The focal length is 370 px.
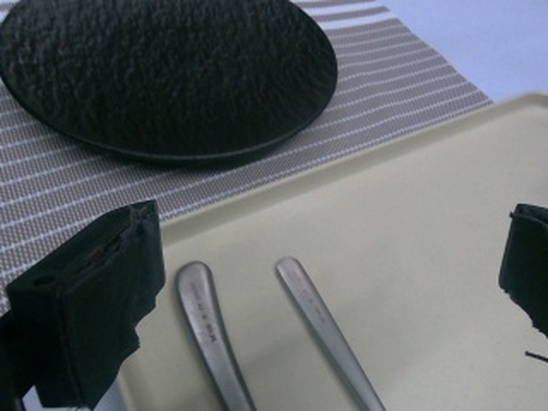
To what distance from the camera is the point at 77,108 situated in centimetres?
21.0

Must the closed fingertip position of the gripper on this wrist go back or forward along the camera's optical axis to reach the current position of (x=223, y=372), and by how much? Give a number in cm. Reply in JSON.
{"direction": "forward", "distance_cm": 4.0}

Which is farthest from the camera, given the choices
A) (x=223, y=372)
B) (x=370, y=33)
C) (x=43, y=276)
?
(x=370, y=33)

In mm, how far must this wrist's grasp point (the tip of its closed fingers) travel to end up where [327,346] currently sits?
79

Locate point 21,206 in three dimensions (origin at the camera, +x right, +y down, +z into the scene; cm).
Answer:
(-12.4, 0.0, 19.0)

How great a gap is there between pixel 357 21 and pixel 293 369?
31.4 cm

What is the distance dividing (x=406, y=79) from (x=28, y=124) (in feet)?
0.89

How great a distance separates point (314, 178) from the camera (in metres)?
0.21

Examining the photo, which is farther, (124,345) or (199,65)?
(199,65)

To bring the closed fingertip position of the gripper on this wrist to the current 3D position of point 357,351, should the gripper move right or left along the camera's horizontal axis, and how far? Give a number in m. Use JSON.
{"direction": "right", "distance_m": 0.021}

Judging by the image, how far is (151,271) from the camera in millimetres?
84

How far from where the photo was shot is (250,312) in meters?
0.17

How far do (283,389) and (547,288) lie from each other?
11.5cm

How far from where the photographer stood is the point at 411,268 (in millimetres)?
198

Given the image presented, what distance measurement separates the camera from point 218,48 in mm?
273

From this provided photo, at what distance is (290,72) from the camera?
0.26 metres

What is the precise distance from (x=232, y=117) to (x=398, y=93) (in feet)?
0.47

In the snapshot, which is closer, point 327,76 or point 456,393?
point 456,393

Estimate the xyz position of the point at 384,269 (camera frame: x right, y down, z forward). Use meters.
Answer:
(0.059, 0.034, 0.195)

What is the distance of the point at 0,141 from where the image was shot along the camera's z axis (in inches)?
8.27

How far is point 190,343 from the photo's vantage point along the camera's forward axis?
0.528 feet

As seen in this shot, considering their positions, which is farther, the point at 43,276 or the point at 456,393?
the point at 456,393

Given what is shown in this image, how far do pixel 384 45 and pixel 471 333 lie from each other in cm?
25.5

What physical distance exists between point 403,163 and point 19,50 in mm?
242

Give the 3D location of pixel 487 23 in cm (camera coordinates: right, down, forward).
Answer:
(23.3, -19.9, 38.9)

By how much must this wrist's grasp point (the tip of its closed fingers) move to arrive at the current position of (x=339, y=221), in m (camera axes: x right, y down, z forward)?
(0.020, 0.002, 0.096)

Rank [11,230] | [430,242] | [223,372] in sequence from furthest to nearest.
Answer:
1. [430,242]
2. [11,230]
3. [223,372]
